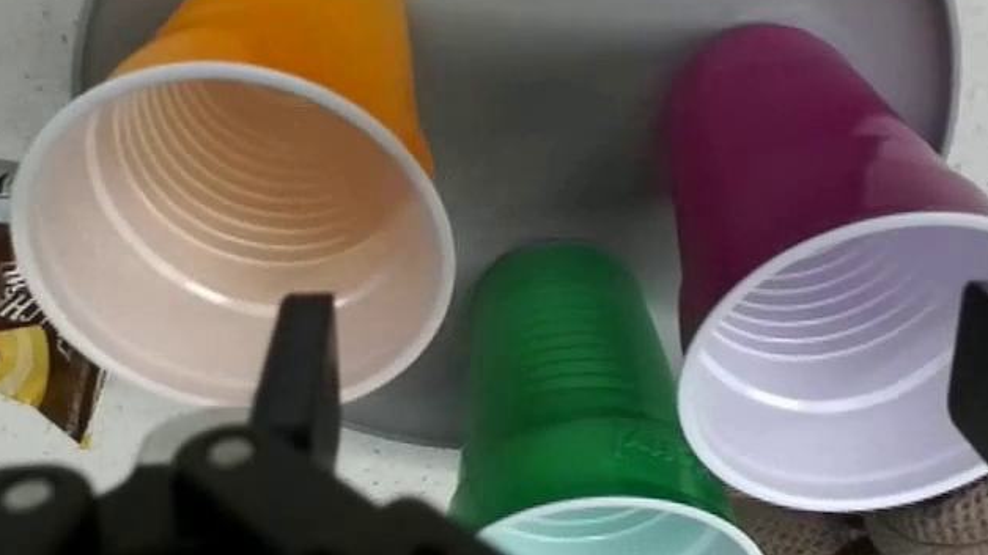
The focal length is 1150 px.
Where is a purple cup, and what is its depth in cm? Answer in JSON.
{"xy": [836, 230], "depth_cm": 23.7}
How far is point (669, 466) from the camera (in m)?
0.30
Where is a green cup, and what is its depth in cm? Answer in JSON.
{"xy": [590, 497], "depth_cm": 28.7}
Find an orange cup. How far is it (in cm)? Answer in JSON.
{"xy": [249, 230], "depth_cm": 27.4}
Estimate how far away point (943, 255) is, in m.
0.29
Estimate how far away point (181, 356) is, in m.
0.26
